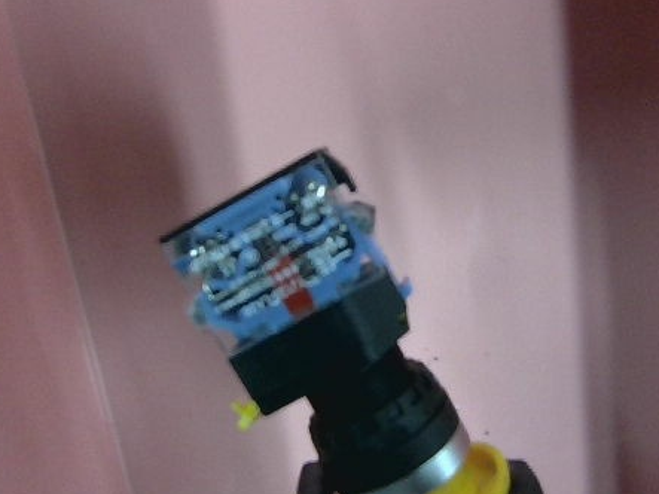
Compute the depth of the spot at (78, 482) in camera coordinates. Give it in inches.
8.1 inches
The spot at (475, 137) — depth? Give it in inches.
7.9 inches
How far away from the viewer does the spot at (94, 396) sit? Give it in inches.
8.5 inches
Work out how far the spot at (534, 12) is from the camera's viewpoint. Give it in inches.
7.6 inches
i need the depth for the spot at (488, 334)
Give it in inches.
8.5 inches
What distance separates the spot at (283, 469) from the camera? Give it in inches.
8.8 inches
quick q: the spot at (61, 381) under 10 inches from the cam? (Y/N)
Y
